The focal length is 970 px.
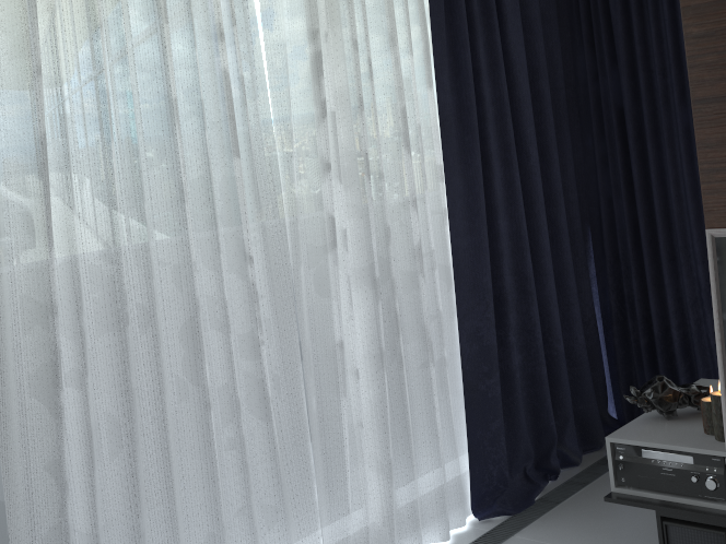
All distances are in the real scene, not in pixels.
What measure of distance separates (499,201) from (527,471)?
121 centimetres

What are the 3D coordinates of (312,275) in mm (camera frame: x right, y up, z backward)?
(-181, -11, -3454)

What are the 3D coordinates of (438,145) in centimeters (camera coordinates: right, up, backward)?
(31, 52, -394)

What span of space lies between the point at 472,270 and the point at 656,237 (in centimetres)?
112

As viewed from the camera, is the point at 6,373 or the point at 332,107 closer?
the point at 6,373

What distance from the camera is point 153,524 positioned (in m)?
2.95

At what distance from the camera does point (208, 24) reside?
3.05 metres

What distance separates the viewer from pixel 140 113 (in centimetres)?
292

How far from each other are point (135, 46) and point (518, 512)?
249 centimetres

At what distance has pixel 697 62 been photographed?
9.67ft

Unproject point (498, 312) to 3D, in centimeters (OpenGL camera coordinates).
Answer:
(59, -17, -429)

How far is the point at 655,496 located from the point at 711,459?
0.25 m

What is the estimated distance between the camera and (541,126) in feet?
14.9

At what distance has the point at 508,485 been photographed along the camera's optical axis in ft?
14.0

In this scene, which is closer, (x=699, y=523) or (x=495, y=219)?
(x=699, y=523)

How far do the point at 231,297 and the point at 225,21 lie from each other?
911 mm

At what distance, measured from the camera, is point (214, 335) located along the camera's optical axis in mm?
3116

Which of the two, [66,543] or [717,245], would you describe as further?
[717,245]

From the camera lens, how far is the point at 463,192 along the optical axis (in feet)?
13.4

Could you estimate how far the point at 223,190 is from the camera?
3.13 metres

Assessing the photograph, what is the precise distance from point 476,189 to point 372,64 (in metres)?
0.74

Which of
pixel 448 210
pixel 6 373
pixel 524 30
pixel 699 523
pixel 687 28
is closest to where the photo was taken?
pixel 6 373

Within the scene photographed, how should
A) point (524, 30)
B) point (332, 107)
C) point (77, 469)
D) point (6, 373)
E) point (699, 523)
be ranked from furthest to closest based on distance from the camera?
point (524, 30) > point (332, 107) > point (699, 523) > point (77, 469) > point (6, 373)
